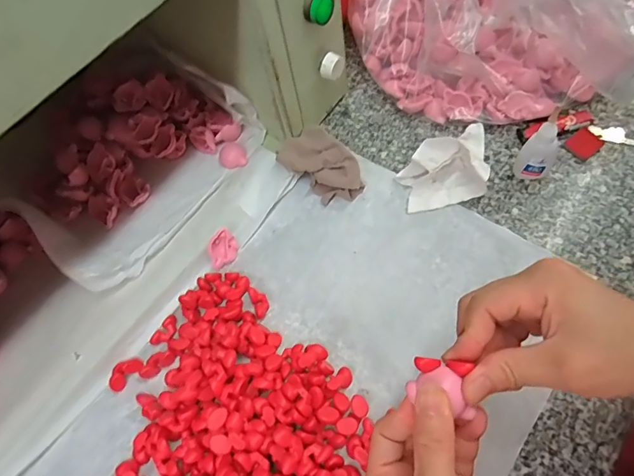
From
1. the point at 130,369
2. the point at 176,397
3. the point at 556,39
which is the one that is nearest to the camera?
the point at 176,397

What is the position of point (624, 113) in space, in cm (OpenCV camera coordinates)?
(33.1, -13.4, 47.4)

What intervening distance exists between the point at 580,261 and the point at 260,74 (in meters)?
0.342

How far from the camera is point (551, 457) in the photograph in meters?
0.335

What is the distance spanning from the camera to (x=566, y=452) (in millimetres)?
334

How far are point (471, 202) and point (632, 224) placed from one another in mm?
147

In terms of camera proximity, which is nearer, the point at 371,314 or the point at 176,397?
the point at 176,397

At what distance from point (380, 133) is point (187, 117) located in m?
0.213

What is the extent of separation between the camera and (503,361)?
232 millimetres

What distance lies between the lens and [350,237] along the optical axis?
0.441 m

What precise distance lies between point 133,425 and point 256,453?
121mm

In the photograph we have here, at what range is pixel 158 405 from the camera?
367 millimetres

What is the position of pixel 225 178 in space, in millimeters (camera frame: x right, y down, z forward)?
(-95, -62, 471)

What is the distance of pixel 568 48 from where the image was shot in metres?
0.451

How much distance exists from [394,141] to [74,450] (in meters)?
0.421

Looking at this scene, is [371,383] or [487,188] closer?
[371,383]

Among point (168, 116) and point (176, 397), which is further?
point (168, 116)

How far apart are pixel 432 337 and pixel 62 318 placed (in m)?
0.328

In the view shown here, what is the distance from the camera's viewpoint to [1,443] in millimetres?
374

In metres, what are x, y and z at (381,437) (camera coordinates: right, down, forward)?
(0.037, 0.113, 0.254)

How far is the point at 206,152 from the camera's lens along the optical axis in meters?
0.500

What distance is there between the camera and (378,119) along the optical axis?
20.41 inches

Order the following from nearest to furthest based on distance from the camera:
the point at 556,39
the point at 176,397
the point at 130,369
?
1. the point at 176,397
2. the point at 130,369
3. the point at 556,39
